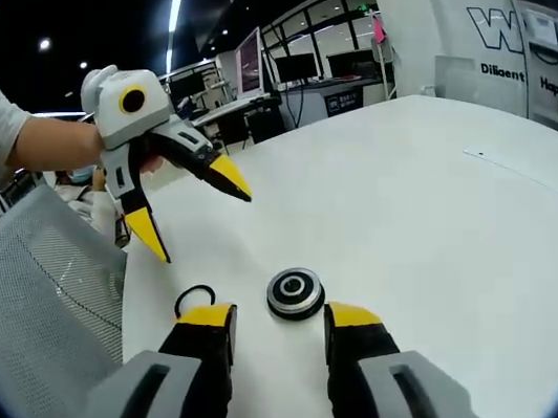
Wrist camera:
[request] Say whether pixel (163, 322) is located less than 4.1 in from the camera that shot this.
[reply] No.
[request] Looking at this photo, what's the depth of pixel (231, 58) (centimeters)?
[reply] Around 426.7 cm.
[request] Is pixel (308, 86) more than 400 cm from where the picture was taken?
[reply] No.
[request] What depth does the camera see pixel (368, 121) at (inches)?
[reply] Around 21.3 in.
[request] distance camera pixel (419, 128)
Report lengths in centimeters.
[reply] Around 42.8 cm.
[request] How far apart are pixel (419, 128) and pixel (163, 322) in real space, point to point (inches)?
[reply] Around 23.4 in.
